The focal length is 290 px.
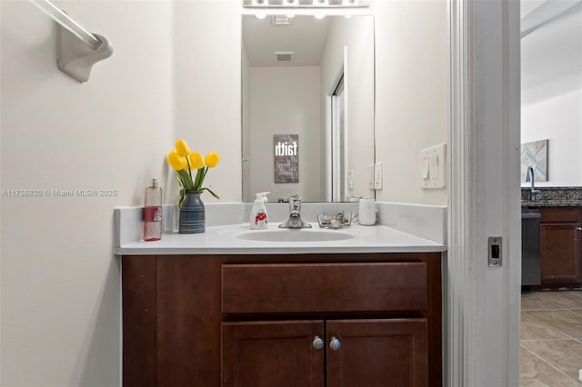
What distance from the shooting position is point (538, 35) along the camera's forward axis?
2.62 meters

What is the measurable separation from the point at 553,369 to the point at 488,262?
1.40 m

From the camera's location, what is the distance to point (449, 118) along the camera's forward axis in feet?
2.54

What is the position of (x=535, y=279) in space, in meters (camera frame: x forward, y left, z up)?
(2.66, -2.23, -0.79)

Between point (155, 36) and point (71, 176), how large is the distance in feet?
2.22

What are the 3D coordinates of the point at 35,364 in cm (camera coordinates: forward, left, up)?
(54, 47, -32)

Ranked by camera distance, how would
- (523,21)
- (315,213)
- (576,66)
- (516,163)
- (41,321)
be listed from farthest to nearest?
(576,66), (523,21), (315,213), (516,163), (41,321)

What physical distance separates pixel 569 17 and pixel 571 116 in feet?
8.84

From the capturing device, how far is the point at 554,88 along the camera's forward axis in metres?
4.07

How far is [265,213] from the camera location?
4.18 feet

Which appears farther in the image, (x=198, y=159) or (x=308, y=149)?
(x=308, y=149)

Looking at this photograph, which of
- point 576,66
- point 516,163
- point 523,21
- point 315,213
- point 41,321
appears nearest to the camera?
point 41,321

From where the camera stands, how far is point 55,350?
23.2 inches

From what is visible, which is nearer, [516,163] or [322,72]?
[516,163]

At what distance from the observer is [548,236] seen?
2781 mm

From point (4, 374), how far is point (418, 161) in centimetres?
110

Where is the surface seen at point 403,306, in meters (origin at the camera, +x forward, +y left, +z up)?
(0.80, -0.31, -0.31)

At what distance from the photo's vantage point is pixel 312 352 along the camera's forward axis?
79cm

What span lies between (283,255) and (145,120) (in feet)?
2.10

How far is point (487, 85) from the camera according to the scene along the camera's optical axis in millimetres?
716

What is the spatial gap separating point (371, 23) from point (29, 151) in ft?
4.76

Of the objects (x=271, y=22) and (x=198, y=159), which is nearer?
(x=198, y=159)

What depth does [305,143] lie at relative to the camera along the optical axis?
1.46 m
